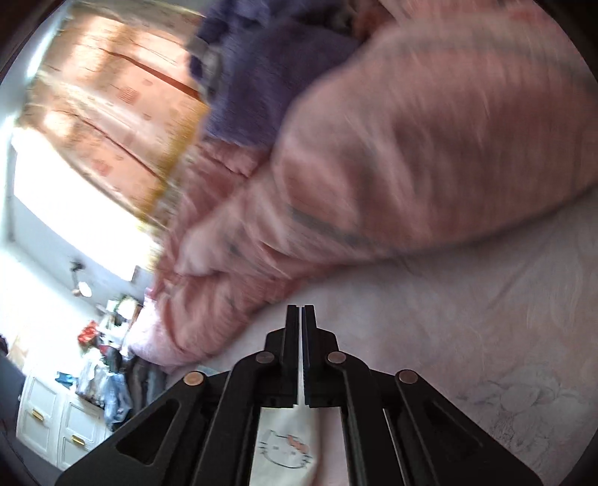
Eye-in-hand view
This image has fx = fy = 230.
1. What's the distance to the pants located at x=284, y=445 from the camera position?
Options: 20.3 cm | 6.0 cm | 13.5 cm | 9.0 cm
13.5 cm
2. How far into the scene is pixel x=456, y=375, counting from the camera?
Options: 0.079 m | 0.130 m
0.079 m
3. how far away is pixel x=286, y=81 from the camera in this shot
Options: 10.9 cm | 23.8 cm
23.8 cm
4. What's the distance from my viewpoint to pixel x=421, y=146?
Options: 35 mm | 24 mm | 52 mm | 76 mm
76 mm
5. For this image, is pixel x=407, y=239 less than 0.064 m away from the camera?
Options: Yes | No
No
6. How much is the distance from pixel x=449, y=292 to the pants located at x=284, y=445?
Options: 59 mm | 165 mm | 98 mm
165 mm
